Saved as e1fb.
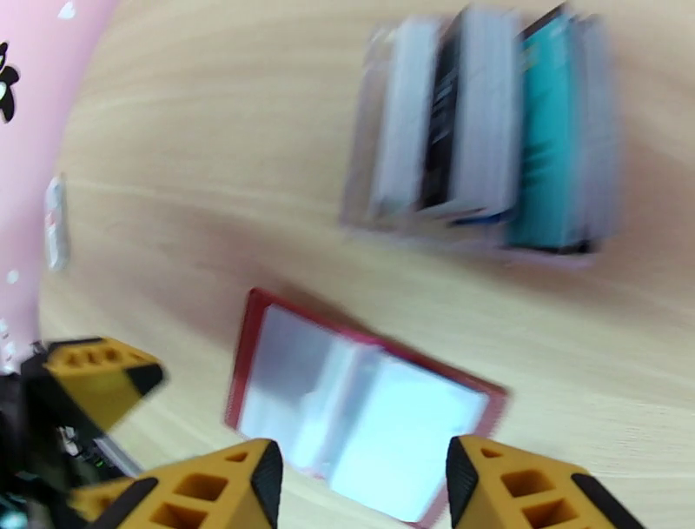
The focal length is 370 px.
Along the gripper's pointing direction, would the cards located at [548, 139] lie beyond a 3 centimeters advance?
yes
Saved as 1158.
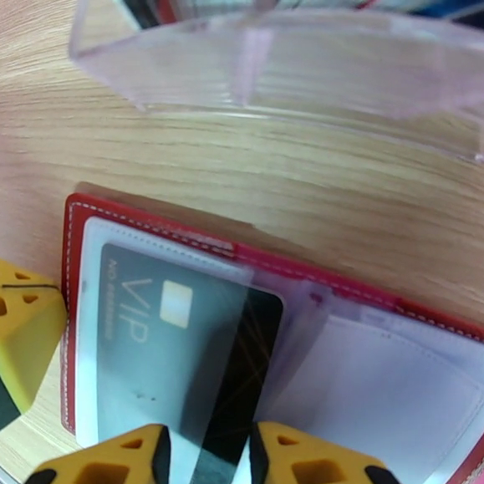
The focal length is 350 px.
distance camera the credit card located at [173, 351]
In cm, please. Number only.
9.6
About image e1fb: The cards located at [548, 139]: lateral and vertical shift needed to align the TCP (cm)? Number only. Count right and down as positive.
(+6.0, -7.7)
